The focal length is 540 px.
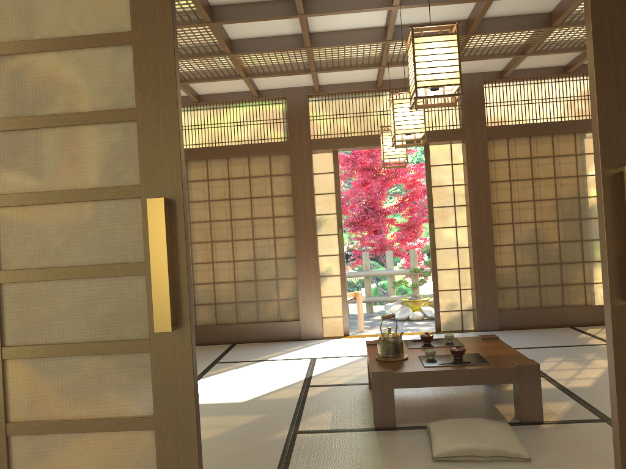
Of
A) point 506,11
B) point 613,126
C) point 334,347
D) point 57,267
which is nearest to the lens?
point 613,126

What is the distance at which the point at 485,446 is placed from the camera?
2.76 m

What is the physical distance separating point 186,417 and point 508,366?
2.51 m

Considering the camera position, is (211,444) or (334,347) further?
(334,347)

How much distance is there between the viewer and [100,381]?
1270 millimetres

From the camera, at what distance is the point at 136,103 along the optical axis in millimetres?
1259

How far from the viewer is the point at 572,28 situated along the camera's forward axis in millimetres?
4946

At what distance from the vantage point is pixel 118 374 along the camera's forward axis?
4.16ft

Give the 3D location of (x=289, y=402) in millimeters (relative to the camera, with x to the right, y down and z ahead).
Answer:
(-172, 1223, 3952)

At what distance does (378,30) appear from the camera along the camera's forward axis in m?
4.83

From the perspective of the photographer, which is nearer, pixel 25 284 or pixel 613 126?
pixel 613 126

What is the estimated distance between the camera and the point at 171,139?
49.3 inches

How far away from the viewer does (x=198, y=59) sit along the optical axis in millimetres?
5266

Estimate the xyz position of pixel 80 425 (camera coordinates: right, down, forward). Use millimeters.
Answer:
(-544, 447, 1268)

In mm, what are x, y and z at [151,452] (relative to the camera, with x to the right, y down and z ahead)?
(-376, 508, 1261)

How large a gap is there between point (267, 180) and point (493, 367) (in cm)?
393

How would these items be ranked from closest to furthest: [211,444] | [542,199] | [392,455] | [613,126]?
[613,126] → [392,455] → [211,444] → [542,199]

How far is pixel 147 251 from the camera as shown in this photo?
4.12ft

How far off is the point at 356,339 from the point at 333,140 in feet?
7.67

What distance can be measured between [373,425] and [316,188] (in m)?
3.69

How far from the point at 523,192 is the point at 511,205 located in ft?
0.69

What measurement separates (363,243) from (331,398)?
19.0 feet

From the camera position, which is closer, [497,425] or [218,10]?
[497,425]
